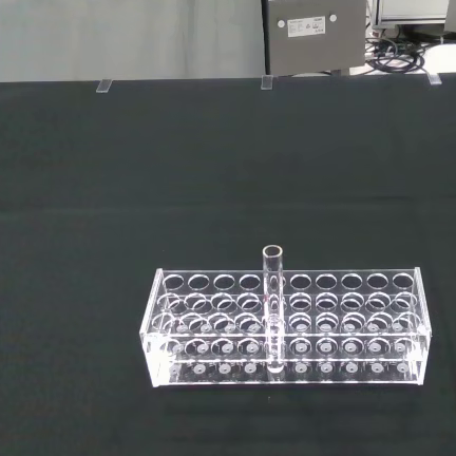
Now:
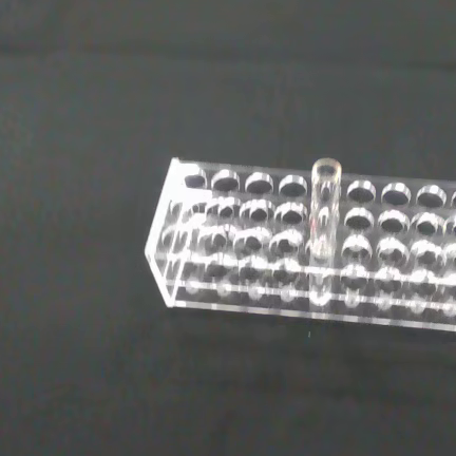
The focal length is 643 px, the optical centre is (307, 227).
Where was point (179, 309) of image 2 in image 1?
[164, 388]
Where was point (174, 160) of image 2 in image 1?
[158, 270]
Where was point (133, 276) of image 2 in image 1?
[125, 365]
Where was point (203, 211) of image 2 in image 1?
[182, 304]
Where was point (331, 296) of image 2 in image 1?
[285, 362]
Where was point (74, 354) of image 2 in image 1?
[79, 427]
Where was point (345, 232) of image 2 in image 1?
[291, 311]
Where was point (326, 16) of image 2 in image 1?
[268, 171]
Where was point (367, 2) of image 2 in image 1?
[298, 160]
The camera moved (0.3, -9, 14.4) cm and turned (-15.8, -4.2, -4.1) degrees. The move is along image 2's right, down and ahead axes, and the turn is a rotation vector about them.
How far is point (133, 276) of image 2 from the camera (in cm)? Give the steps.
In image 1: (125, 365)
Lens distortion: small
Corrected for the turn = (125, 365) rotated by (15.8, 4.2, 4.1) degrees = (175, 174)
Shift in y = 174 − 276 = -102 px
Pixels from centre = 174 − 227 = -53 px
Depth = (focal length × move down − pixels from centre × move ahead) / shift = (643 × (-9) − (-53) × 14.4) / (-102) = (-5787 − (-763.2)) / (-102) = -5023.8 / (-102) = 49.3 cm
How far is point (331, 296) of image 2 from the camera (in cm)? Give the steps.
In image 1: (285, 362)
Lens distortion: small
Corrected for the turn = (285, 362) rotated by (15.8, 4.2, 4.1) degrees = (329, 183)
Shift in y = 183 − 296 = -113 px
Pixels from centre = 183 − 227 = -44 px
Depth = (focal length × move down − pixels from centre × move ahead) / shift = (643 × (-9) − (-44) × 14.4) / (-113) = (-5787 − (-633.6)) / (-113) = -5153.4 / (-113) = 45.6 cm
